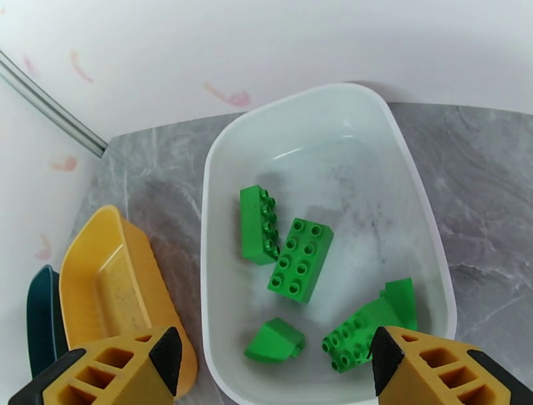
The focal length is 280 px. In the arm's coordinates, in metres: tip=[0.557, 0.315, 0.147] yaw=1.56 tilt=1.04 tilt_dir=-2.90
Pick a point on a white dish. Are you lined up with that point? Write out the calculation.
White dish: at (346, 173)
Spot straight below the gripper: (333, 342)
Error right in the picture ≈ 0.018 m
Error up in the picture ≈ 0.147 m
Picture right, in the arm's axes = (cos(yaw), sin(yaw)) = (cos(1.56), sin(1.56)) = (0.011, 1.000)
Picture up, in the arm's axes = (-sin(yaw), cos(yaw)) = (-1.000, 0.011)
Move = error right · picture right + error up · picture up = 0.018 · (0.011, 1.000) + 0.147 · (-1.000, 0.011) = (-0.147, 0.020) m
Goal = tip + move = (0.557, 0.315) + (-0.147, 0.020) = (0.410, 0.335) m
Distance to move = √((-0.147)² + 0.020²) = 0.148 m
Lined up (within 0.02 m)? 0.148 ≥ 0.02, so no
